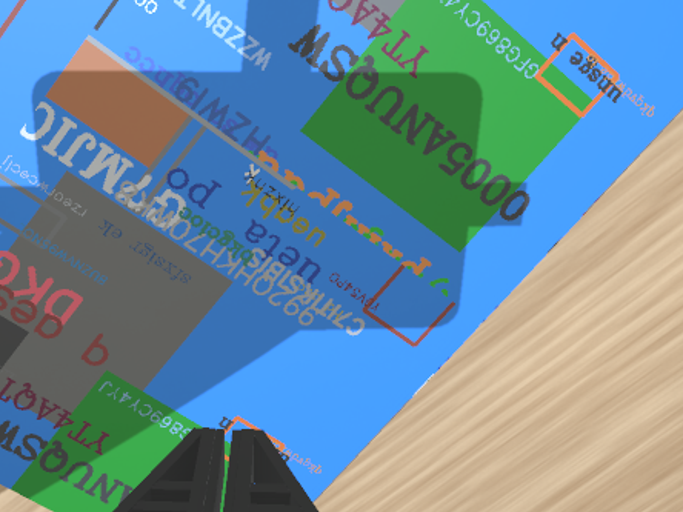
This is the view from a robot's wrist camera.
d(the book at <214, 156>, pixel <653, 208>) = 12.0 cm
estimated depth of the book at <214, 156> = 20.8 cm
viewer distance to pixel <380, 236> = 22.3 cm
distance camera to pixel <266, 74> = 20.3 cm
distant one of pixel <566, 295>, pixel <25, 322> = pixel <566, 295>
